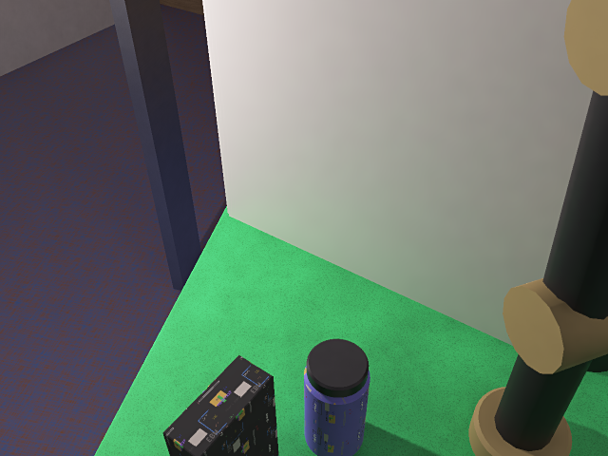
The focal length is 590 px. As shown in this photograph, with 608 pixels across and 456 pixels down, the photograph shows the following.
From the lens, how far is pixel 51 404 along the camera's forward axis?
1671mm

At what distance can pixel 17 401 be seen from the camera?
167.9 centimetres

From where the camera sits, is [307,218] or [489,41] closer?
[489,41]

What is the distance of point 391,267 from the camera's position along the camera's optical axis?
74.1 centimetres

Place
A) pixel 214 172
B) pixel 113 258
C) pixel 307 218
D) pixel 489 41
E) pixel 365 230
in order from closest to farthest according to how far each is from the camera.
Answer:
1. pixel 489 41
2. pixel 365 230
3. pixel 307 218
4. pixel 113 258
5. pixel 214 172

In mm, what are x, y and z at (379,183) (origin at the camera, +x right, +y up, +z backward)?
(86, 50, -675)

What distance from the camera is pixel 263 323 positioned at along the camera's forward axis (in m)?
0.726

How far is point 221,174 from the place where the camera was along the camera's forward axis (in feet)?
8.171

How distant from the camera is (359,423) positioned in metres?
0.557

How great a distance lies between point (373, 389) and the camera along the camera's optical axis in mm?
654

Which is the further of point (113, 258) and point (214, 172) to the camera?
point (214, 172)

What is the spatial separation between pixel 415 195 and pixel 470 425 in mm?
247

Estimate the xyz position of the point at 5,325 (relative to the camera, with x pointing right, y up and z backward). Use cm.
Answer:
(-95.0, -31.0, -188.6)

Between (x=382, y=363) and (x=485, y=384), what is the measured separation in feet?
0.380

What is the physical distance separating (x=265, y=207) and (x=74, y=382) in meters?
1.194

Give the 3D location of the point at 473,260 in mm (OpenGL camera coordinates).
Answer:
(189, -36, -659)

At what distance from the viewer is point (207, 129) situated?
275.5cm

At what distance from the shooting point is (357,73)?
607mm

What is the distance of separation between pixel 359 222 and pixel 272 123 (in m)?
0.161

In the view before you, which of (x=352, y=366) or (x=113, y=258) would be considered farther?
(x=113, y=258)

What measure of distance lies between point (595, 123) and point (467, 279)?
1.101 feet

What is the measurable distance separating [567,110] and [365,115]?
20.4cm

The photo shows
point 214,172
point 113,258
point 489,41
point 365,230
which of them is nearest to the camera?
point 489,41
